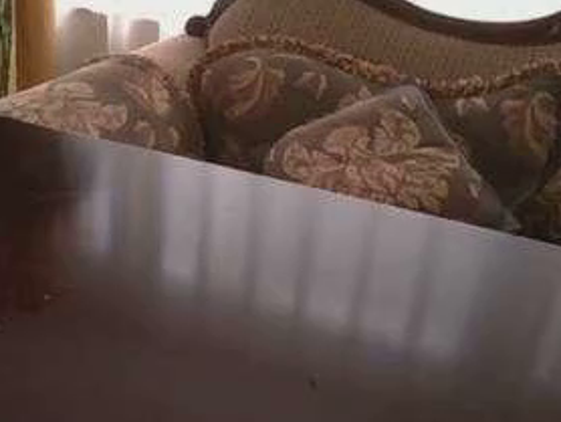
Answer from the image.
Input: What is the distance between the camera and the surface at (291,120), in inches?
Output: 59.9
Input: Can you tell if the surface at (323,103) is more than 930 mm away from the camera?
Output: yes
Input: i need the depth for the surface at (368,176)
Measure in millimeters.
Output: 1328
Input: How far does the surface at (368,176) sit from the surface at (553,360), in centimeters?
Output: 98.6
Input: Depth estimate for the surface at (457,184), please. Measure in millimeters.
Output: 1308
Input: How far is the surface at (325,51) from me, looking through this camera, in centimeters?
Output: 157.1
